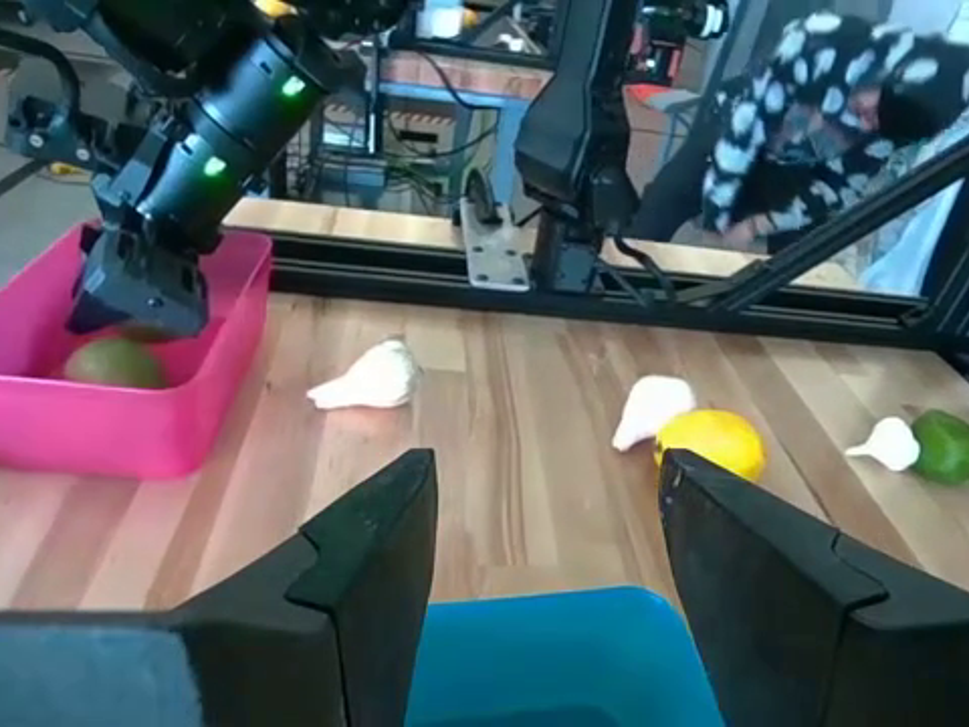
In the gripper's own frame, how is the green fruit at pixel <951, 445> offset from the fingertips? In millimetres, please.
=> 290 to the right, 139 down, 291 forward
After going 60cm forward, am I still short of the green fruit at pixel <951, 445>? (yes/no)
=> no
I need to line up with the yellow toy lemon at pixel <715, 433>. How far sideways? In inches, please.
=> 4.7 to the right
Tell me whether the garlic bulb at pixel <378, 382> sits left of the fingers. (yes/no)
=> yes
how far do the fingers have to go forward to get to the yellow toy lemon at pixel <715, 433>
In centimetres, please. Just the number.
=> 25.6
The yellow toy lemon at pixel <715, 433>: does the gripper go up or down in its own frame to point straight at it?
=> down
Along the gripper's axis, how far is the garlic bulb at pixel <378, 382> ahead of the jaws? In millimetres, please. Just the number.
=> 286
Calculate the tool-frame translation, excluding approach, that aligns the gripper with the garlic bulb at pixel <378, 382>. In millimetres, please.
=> 85 to the left, 93 down
